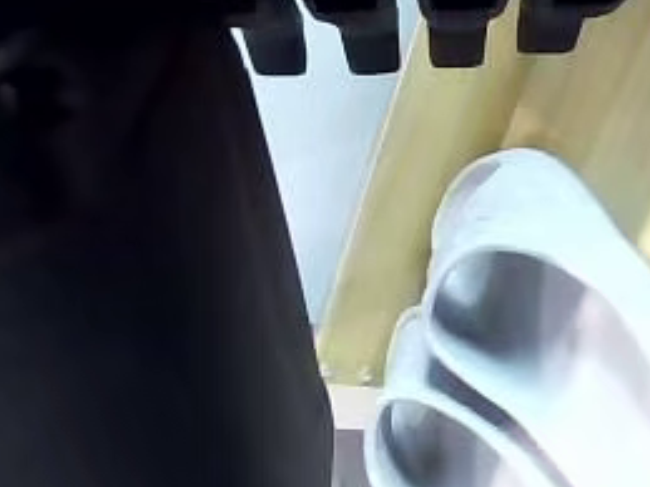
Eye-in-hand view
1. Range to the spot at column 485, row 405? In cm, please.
35.3
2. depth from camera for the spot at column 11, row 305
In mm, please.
51
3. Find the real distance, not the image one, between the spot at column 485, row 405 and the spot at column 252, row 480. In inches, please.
12.0
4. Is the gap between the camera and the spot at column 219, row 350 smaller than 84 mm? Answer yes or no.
Yes.
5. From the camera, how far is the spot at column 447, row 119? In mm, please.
432
